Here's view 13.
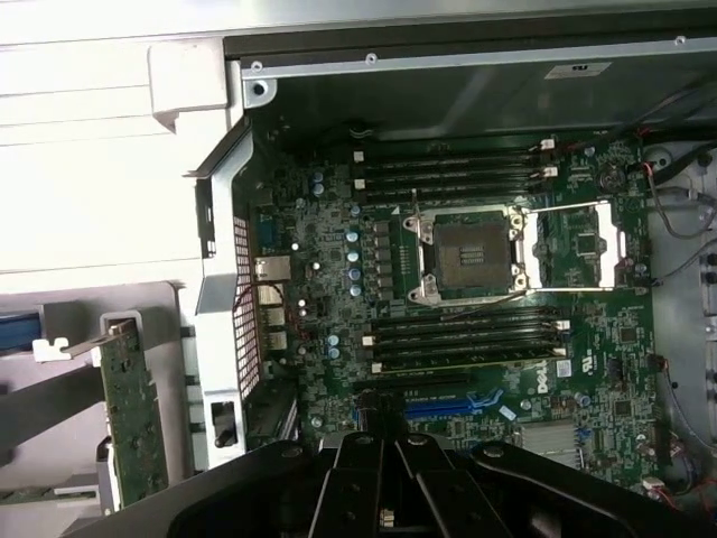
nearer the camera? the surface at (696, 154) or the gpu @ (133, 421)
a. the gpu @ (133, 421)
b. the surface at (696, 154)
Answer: a. the gpu @ (133, 421)
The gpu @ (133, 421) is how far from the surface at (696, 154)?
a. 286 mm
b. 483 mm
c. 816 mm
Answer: b. 483 mm
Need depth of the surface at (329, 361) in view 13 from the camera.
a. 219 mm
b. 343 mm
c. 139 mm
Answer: b. 343 mm
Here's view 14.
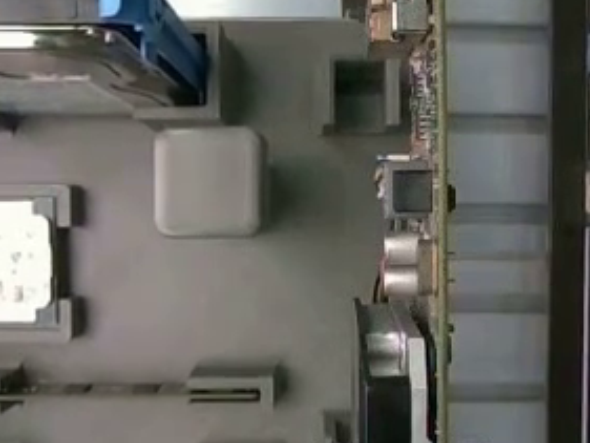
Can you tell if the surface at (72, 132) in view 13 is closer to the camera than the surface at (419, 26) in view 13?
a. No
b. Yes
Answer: a. No
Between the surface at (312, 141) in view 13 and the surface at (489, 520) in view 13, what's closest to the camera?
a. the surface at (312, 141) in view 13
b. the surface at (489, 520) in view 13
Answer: b. the surface at (489, 520) in view 13
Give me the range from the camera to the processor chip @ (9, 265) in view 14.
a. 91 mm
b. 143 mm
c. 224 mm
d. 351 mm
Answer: d. 351 mm
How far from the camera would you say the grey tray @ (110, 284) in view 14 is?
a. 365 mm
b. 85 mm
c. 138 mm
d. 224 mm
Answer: a. 365 mm
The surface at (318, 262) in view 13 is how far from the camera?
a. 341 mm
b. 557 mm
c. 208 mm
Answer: a. 341 mm
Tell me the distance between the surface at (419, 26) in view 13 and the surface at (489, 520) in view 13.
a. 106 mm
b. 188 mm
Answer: b. 188 mm
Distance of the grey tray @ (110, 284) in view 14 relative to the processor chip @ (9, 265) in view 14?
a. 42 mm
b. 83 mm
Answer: a. 42 mm
